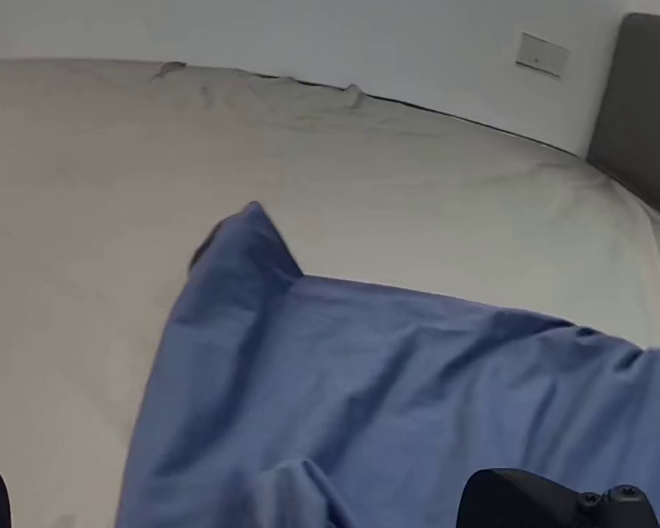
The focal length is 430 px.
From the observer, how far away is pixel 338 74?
3.733 ft

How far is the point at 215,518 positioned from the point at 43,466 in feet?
0.269

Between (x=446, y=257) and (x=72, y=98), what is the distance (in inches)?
27.10

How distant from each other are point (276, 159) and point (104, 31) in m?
0.904

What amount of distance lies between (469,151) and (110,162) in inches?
26.18

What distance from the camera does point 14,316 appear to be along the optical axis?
21.5cm

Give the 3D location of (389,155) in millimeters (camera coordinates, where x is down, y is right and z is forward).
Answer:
(-168, 96, 666)

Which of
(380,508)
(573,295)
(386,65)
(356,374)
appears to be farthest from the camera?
(386,65)

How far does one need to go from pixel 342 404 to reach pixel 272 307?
79mm

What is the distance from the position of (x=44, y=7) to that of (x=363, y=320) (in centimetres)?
132.9

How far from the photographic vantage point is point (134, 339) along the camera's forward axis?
9.09 inches

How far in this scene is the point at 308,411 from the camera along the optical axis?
0.698 ft

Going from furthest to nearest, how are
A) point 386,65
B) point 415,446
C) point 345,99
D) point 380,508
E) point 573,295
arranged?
point 386,65
point 345,99
point 573,295
point 415,446
point 380,508

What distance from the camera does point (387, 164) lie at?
619mm

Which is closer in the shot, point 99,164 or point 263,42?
point 99,164

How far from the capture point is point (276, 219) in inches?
15.61

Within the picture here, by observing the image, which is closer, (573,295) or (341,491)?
(341,491)

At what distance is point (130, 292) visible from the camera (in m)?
0.265

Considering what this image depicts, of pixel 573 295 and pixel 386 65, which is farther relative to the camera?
pixel 386 65

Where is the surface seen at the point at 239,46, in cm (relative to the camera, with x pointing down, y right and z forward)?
(-60.1, -22.7, 107.5)

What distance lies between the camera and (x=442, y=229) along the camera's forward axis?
46.4 cm

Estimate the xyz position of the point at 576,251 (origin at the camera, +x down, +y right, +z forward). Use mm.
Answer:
(-15, 321, 512)

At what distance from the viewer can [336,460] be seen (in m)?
0.196
